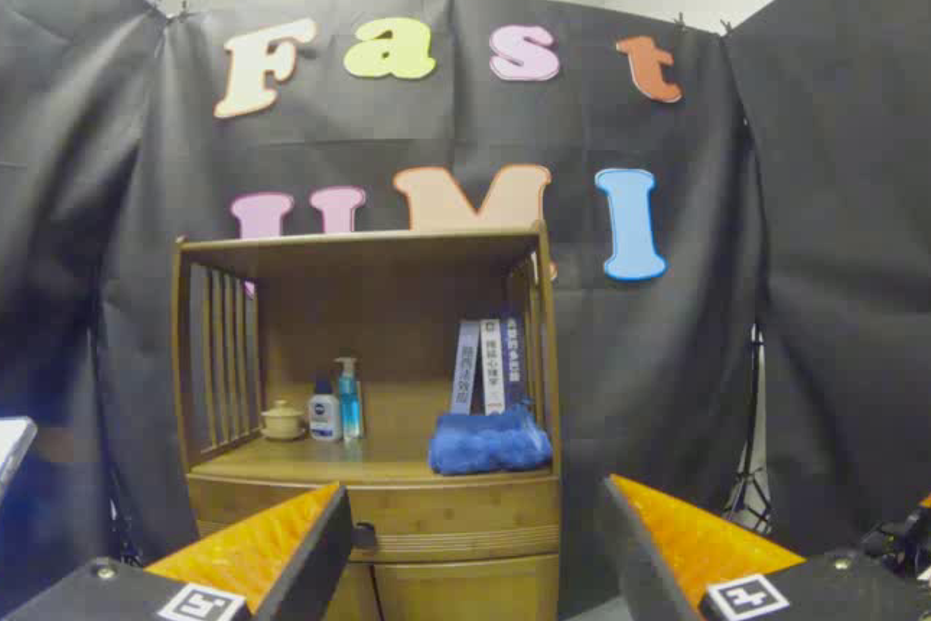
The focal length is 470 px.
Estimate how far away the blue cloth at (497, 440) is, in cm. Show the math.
Physical span: about 17.2 cm
Edges: (429, 450), (546, 433)
Apparent span = sqrt((546 - 429)^2 + (450 - 433)^2) = 118 px
Depth = focal length * physical span / apparent span = 470 * 17.2 / 118 = 68.5 cm
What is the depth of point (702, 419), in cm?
112.8
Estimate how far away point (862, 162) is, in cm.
84.3
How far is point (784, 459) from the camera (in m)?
1.092
